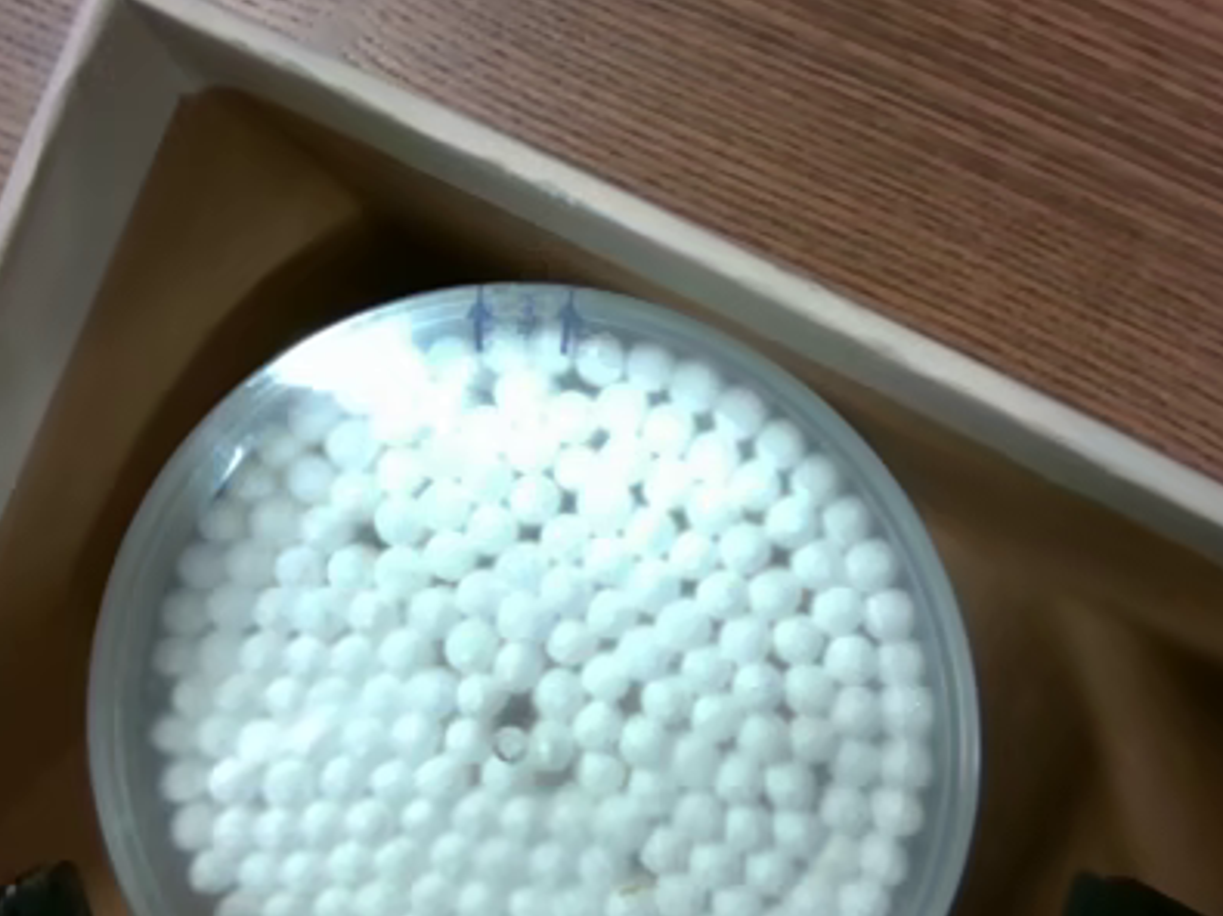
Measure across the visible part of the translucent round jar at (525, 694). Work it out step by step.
Actual size ~ 7.8 cm
Endpoints: (91, 692), (970, 698)
Size in the image = sqrt((970 - 91)**2 + (698 - 692)**2) = 879 px
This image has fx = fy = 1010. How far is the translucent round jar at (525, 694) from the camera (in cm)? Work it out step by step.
Depth = focal length * actual size / size in the image = 1010 * 7.8 / 879 = 9.0 cm
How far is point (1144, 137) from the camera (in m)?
0.16
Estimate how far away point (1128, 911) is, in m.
0.09
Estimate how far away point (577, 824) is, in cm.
9.1
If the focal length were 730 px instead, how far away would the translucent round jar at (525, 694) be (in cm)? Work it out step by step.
Depth = focal length * actual size / size in the image = 730 * 7.8 / 879 = 6.5 cm
